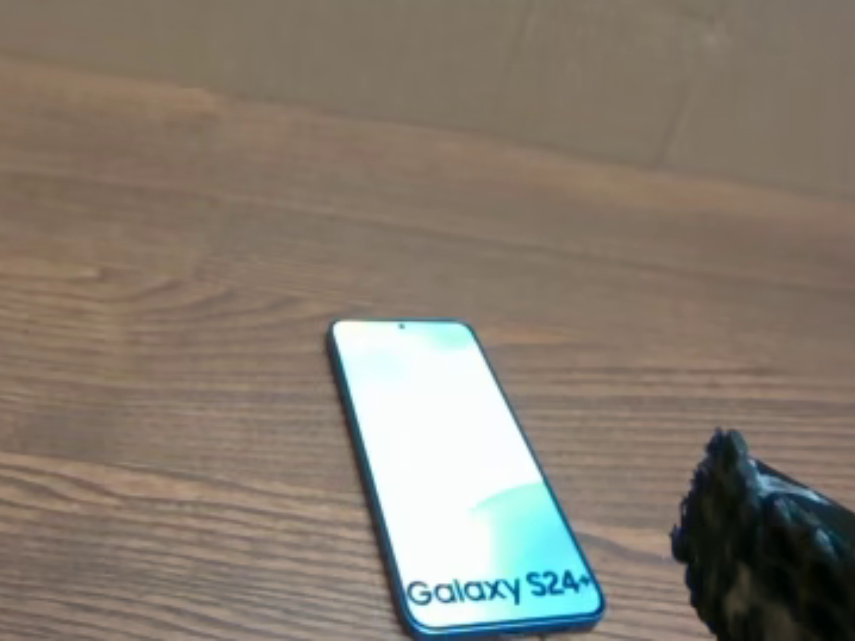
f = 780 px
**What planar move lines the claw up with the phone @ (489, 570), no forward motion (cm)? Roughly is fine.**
right: 6 centimetres, then down: 17 centimetres

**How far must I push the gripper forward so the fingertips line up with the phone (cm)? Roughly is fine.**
roughly 12 centimetres

